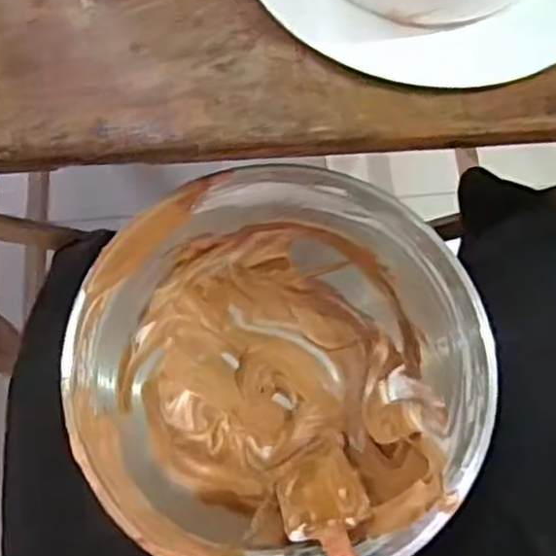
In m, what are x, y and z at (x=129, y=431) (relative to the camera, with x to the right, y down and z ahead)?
(-0.092, 0.094, 0.463)

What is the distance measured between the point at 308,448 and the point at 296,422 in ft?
0.06

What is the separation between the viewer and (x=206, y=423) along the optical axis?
1.605ft

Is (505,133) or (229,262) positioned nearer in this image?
(505,133)

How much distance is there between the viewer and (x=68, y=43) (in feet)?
1.41

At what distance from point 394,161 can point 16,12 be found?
954 mm

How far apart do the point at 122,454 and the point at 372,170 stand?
0.98 meters

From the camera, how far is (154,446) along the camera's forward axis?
472mm

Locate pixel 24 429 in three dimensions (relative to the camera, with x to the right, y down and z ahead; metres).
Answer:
(-0.174, 0.103, 0.510)

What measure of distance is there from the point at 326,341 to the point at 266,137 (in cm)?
17.5

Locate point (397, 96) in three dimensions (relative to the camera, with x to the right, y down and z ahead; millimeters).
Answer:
(69, -105, 427)

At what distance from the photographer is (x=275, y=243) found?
0.52 meters

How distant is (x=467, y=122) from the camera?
43.0 centimetres

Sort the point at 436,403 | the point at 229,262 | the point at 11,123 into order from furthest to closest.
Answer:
the point at 229,262
the point at 436,403
the point at 11,123

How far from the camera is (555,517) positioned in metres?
0.43

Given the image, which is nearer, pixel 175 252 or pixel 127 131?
pixel 127 131

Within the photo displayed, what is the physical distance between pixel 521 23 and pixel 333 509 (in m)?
0.30

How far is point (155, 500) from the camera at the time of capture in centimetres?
44.9

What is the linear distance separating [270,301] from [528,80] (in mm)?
227

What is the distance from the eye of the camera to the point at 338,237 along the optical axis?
50.5 cm

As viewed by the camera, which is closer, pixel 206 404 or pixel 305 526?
pixel 305 526

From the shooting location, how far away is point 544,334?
1.440 feet

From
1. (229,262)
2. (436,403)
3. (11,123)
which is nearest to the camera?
(11,123)
